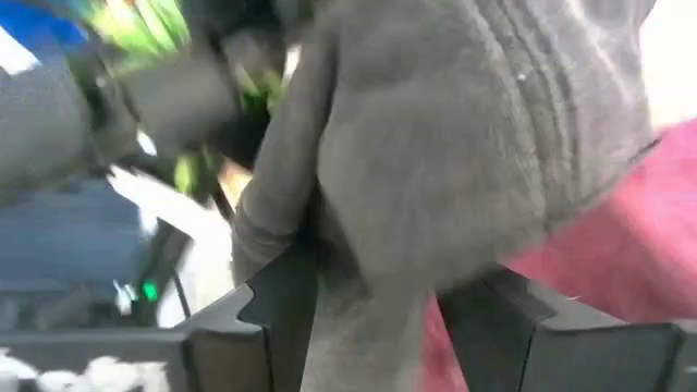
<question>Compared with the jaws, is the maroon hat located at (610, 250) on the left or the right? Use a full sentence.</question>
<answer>Horizontally, the maroon hat located at (610, 250) is offset from the gripper to the right.</answer>
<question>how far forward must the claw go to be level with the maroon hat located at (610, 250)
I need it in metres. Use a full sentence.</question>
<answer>The remaining forward travel before the fingers are even with the maroon hat located at (610, 250) is 0.037 metres.</answer>
